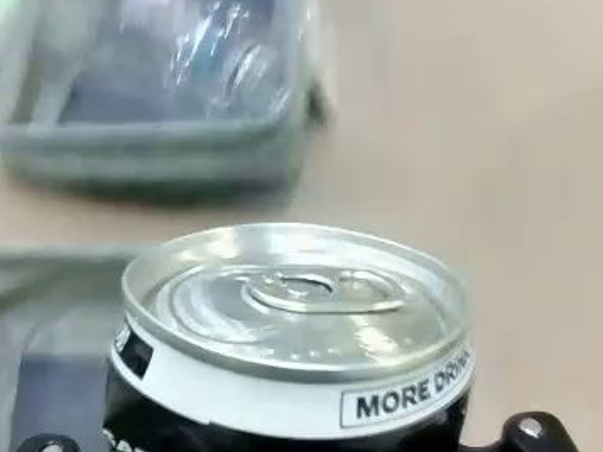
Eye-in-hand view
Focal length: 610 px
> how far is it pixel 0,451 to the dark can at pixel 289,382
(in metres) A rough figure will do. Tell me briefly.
approx 0.33 m
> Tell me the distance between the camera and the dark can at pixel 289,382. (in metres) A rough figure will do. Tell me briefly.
0.08 m from the camera.
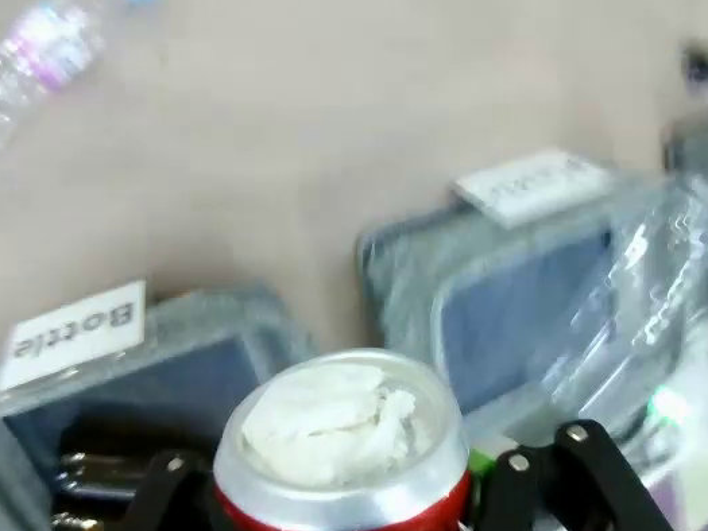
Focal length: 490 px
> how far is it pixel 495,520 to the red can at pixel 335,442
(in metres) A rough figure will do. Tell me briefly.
approx 0.04 m
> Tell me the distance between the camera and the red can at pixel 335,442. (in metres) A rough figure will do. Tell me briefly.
0.09 m from the camera.
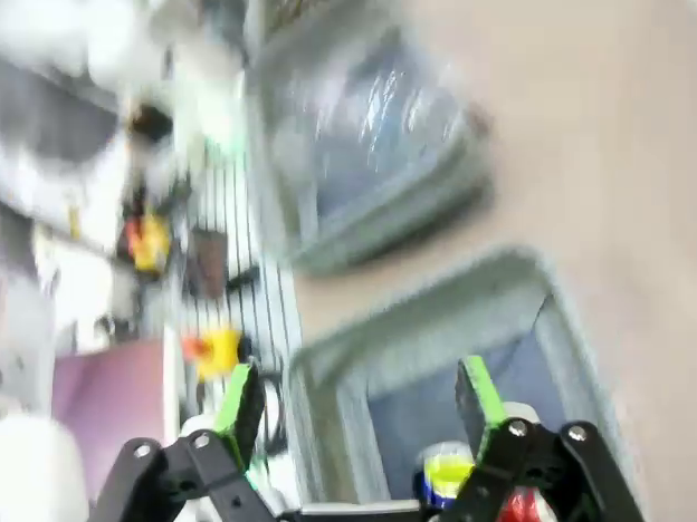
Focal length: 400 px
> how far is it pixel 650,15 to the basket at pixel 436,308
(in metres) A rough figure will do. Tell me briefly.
approx 0.43 m
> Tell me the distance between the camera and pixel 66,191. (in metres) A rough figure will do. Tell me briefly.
0.97 m from the camera.
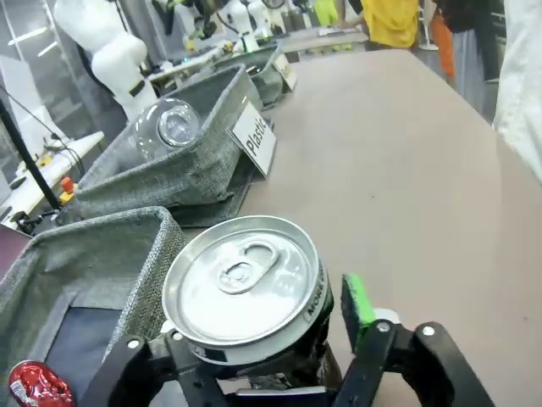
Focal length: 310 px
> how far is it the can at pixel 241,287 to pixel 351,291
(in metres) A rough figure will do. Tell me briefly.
approx 0.05 m
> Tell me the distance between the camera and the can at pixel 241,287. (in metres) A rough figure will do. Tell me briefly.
0.10 m from the camera.
